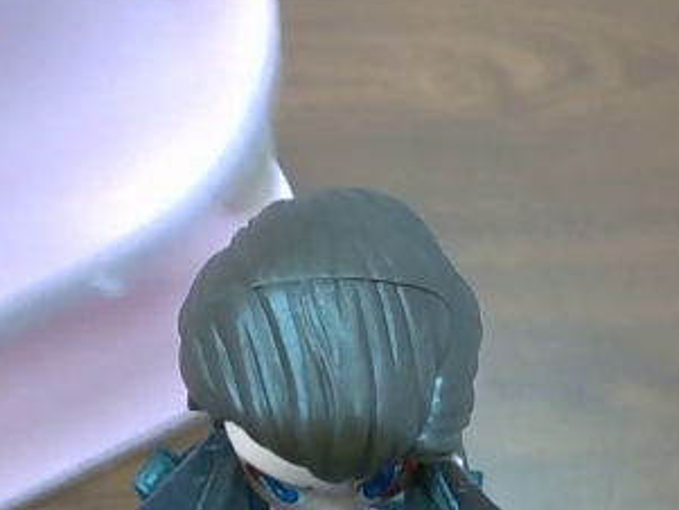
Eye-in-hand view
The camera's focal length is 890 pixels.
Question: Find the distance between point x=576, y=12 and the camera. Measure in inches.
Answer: 20.5 in

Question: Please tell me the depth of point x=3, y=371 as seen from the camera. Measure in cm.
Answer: 40.0 cm

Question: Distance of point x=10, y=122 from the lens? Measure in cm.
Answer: 26.1 cm

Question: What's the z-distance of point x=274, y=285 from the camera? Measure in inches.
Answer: 4.5 in

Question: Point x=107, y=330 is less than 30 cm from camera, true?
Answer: no

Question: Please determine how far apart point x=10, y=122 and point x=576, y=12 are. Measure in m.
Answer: 0.360 m

